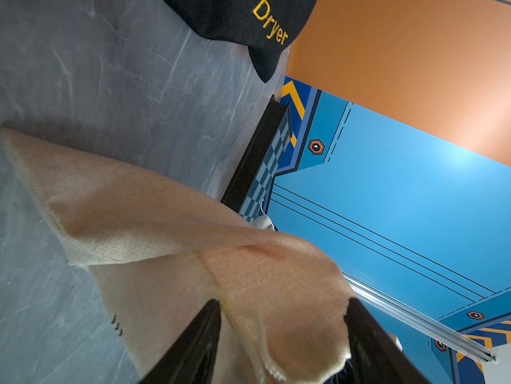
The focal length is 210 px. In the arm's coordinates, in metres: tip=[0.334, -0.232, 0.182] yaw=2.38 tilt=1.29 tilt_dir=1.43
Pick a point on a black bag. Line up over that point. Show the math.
Black bag: at (251, 20)
Going straight down, the gripper lands at: (31, 166)
Offset right in the image: about 0.156 m
Offset up in the image: about -0.038 m, ignoring height (the point only appears above the landing spot because of the viewpoint)
Image right, in the arm's axes = (cos(yaw), sin(yaw)) = (cos(2.38), sin(2.38)) = (-0.724, 0.690)
Image up, in the arm's axes = (-sin(yaw), cos(yaw)) = (-0.690, -0.724)
Move = offset right * image right + offset up * image up = 0.156 * (-0.724, 0.690) + (-0.038) * (-0.690, -0.724) = (-0.087, 0.135) m
Target = tip + move = (0.334, -0.232) + (-0.087, 0.135) = (0.247, -0.097) m
Length of the move = sqrt((-0.087)^2 + 0.135^2) = 0.161 m
Lined up already (within 0.02 m)? 0.161 >= 0.02, so no
